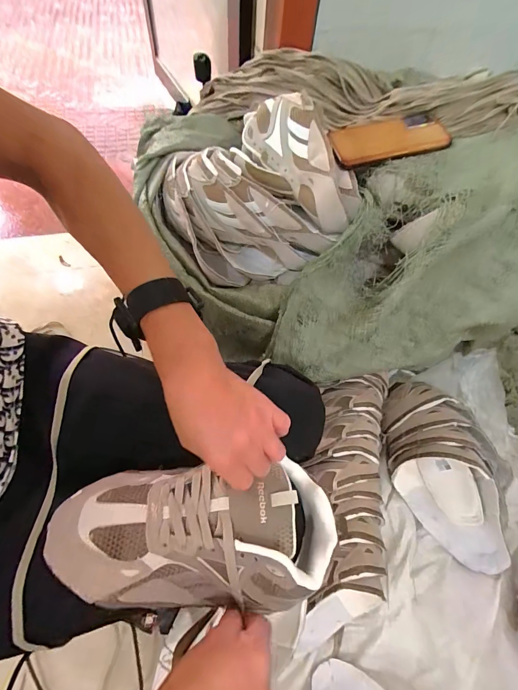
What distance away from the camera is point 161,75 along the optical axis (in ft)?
4.741

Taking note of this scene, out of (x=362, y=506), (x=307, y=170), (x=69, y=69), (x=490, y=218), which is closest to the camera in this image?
(x=490, y=218)

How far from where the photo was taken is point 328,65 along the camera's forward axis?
0.563 meters

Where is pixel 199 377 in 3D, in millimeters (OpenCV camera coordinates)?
(-45, 24, 250)

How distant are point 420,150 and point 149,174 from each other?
0.420 meters

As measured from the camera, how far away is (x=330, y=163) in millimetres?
455

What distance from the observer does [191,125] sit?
0.581m

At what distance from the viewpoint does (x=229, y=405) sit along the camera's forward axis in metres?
0.253

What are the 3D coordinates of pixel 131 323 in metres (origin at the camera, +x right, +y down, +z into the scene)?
(-0.099, -0.016, 0.256)

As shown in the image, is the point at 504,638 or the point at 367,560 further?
the point at 504,638

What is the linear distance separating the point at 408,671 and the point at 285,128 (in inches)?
34.29

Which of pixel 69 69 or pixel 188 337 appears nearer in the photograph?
pixel 188 337

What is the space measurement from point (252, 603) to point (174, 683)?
78mm

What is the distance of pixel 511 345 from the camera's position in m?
0.756

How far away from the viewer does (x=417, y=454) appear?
0.594 metres

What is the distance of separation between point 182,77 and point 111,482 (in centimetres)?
167.1

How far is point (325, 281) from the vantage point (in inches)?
19.80

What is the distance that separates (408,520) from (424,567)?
0.080 meters

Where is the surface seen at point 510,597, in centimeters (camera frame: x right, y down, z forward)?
(43.6, 43.8, 57.3)

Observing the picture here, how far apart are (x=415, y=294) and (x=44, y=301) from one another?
89.6 centimetres

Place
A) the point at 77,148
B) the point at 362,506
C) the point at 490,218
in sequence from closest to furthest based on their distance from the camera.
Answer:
the point at 77,148, the point at 490,218, the point at 362,506

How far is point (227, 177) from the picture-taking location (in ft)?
1.545

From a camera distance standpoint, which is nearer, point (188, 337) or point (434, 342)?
point (188, 337)
